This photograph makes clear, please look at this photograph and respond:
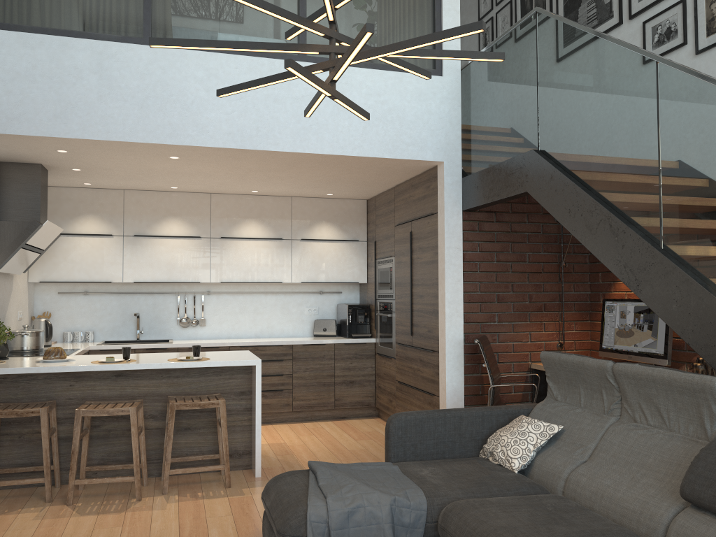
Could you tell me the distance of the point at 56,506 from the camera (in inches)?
153

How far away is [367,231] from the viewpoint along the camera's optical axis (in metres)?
7.01

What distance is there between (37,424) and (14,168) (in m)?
2.09

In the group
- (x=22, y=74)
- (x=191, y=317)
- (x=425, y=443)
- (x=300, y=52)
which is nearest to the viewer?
(x=300, y=52)

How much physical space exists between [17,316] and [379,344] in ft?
12.1

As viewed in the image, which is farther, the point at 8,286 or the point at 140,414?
the point at 8,286

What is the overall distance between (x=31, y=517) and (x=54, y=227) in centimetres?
243

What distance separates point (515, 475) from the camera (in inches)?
123

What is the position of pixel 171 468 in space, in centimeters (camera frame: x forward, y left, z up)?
(455, 137, -146)

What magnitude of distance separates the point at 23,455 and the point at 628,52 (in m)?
4.57

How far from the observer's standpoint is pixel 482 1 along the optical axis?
7259 mm

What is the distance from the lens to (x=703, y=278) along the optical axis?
9.20 feet

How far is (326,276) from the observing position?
6849mm

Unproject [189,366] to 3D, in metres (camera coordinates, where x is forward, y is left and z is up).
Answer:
(4.40, 1.20, -0.69)

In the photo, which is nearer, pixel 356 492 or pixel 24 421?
pixel 356 492

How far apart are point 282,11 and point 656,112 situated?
207 cm

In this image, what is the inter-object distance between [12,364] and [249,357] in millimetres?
1611

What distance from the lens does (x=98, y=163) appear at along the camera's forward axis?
505 centimetres

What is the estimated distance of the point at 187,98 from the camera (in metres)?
4.47

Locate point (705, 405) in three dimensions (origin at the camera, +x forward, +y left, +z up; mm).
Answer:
(2579, -1444, -571)

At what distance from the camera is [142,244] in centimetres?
632

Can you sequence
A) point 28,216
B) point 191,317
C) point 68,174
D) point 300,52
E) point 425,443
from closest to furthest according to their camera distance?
point 300,52 → point 425,443 → point 28,216 → point 68,174 → point 191,317

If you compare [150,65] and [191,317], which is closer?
[150,65]
